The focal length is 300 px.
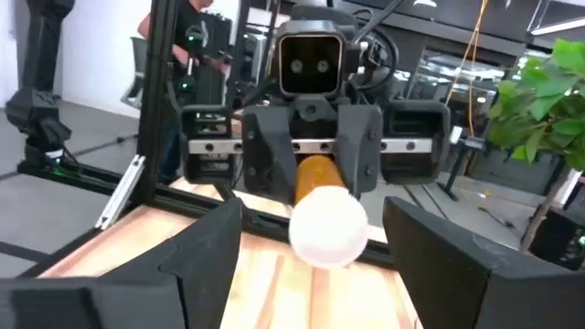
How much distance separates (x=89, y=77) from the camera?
399.3 centimetres

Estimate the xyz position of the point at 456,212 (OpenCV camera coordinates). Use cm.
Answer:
(198.8, 60.0, 353.5)

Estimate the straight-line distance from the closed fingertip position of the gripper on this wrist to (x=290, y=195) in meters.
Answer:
0.03

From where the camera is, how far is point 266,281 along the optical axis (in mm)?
492

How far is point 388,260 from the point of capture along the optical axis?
2.003 feet

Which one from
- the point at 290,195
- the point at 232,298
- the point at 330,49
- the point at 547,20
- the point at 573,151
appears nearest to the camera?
the point at 290,195

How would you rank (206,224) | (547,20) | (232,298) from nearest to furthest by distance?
(206,224)
(232,298)
(547,20)

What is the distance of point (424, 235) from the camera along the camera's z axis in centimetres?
8.0

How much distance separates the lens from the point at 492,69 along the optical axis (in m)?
3.98

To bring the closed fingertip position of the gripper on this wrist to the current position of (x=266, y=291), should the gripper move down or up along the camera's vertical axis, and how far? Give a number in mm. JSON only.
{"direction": "down", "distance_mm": 186}

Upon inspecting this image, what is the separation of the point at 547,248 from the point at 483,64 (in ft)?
7.99

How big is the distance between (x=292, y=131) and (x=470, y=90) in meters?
4.68

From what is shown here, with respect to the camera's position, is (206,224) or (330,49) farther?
(330,49)

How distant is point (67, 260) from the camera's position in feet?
1.43

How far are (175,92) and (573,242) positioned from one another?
357.4 centimetres

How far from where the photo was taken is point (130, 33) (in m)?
3.85

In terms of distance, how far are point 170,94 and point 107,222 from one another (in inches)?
10.38

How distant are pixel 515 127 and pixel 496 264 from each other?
0.40 metres

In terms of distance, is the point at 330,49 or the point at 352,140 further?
the point at 330,49

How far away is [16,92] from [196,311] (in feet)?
2.56

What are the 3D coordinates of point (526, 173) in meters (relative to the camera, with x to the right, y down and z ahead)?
(3.681, 0.172, 4.597)

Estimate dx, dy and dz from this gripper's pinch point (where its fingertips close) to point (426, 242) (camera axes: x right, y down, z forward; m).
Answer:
(0.026, 0.003, -0.029)

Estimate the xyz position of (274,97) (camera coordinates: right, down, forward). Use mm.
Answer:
(-11, -47, 217)

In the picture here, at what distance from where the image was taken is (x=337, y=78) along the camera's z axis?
0.21 metres

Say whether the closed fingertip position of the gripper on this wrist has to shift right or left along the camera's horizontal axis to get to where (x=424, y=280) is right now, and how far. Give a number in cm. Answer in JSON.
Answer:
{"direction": "right", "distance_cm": 2.7}

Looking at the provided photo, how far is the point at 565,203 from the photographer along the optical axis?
3.17 m

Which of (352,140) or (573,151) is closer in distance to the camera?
(352,140)
